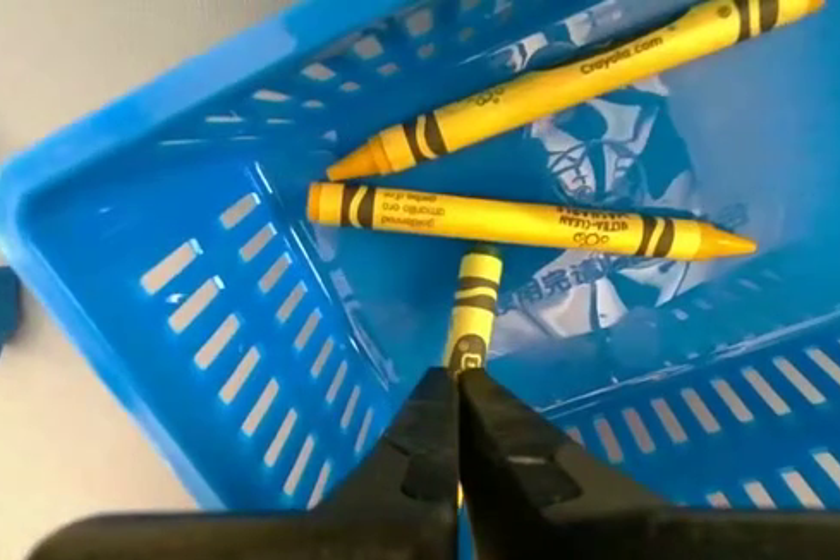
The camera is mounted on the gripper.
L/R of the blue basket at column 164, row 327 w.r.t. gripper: Left.
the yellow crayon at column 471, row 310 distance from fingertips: 2 cm.
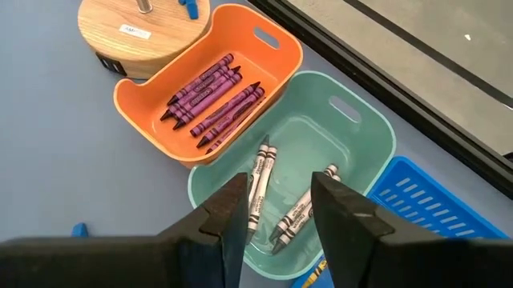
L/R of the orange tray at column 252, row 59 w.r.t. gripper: Left.
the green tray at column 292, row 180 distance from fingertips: 14 cm.
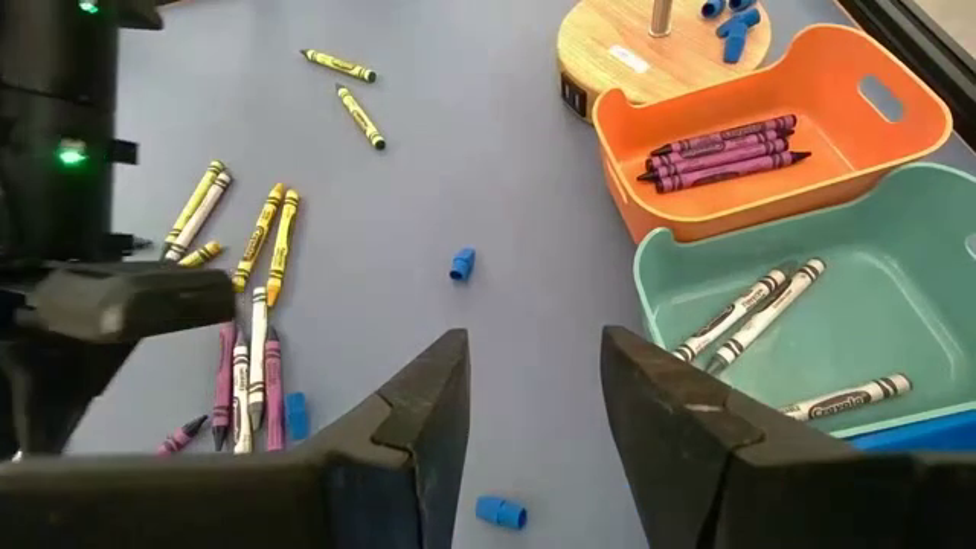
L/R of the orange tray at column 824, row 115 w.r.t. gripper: Right.
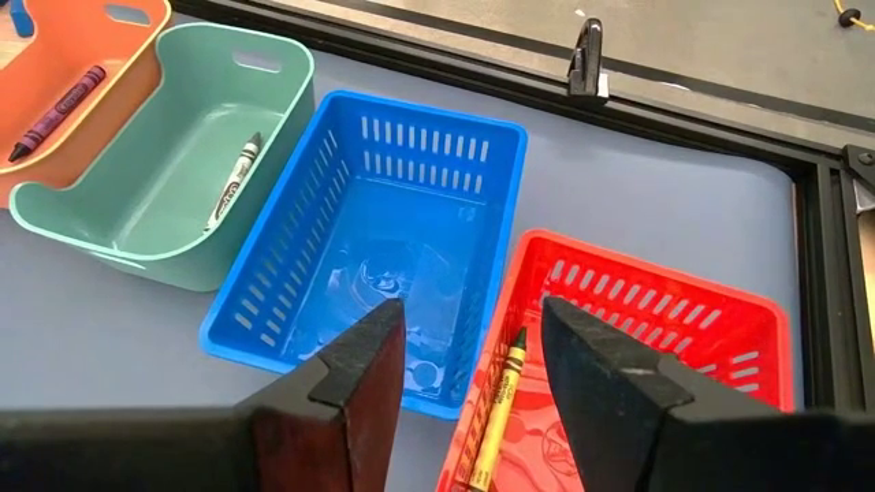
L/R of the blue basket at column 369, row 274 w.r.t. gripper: Left.
